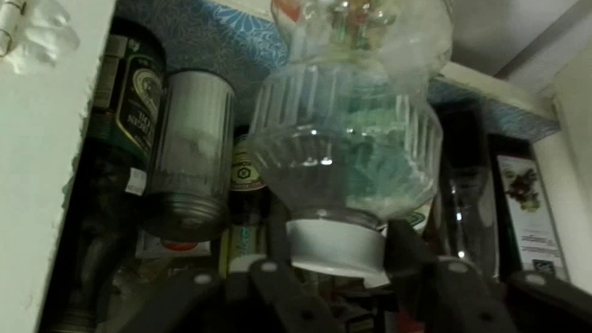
Question: If you stood behind the lens, would the dark bottle at (97, 247) be on your right compared to the white cap at (337, 248)?
Answer: no

Question: Suppose the dark bottle at (97, 247) were placed in the white cap at (337, 248)'s spot. Would it appear larger in the camera image than it does now?
Answer: yes

Question: If we want the white cap at (337, 248) and the dark bottle at (97, 247) less likely to touch, which way should the white cap at (337, 248) be nudged sideways in the picture, right or left?
Answer: right

Question: If depth is the z coordinate along the optical axis, pointing away from the lens, is the depth of the dark bottle at (97, 247) lower than that of the white cap at (337, 248)?
Answer: no

